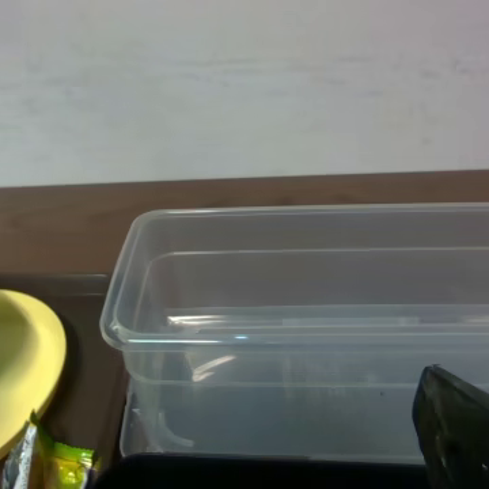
how much further does the gripper need to advance to be level with the yellow plate @ <27, 326>
[mm]
About 217 mm

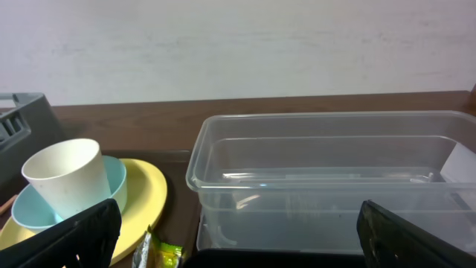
how much further does the gripper need to advance to be level with the yellow plate @ <146, 179>
[mm]
About 216 mm

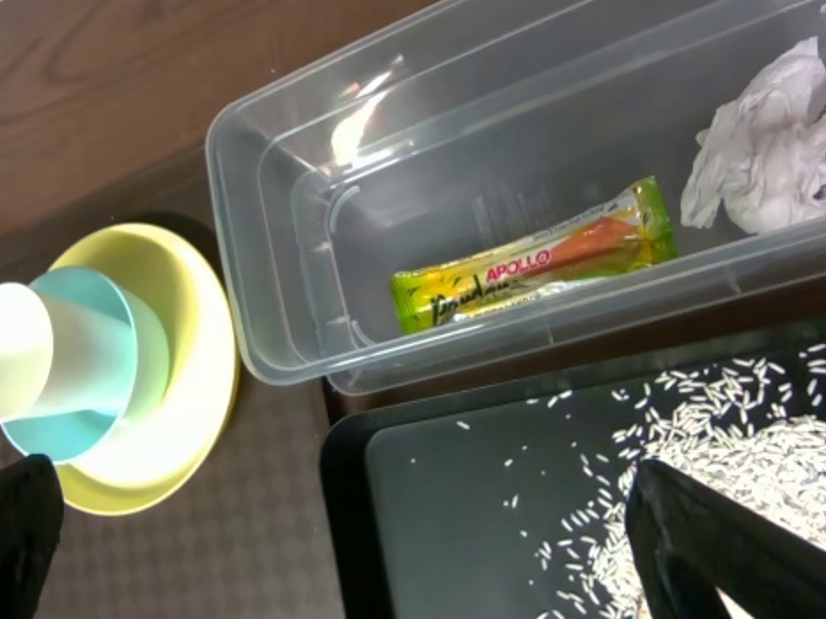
how much further does the gripper need to advance to be level with the light blue bowl @ <61, 435>
[mm]
About 217 mm

